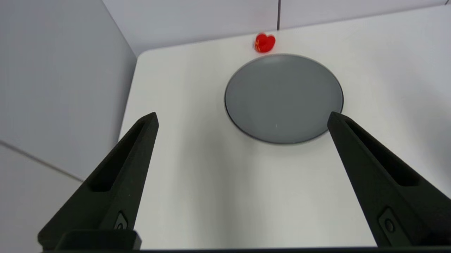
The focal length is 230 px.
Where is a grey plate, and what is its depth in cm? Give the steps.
Pixel: (284, 92)
Edges: (224, 99), (343, 99)
Span in the image = 343 - 224 = 119 px
Physical span ≈ 22.4 cm
Depth = focal length · physical span / span in the image = 230 · 22.4 / 119 = 43.3 cm
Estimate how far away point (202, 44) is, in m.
0.594
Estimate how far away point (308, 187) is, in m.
0.367
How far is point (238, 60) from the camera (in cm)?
54.2
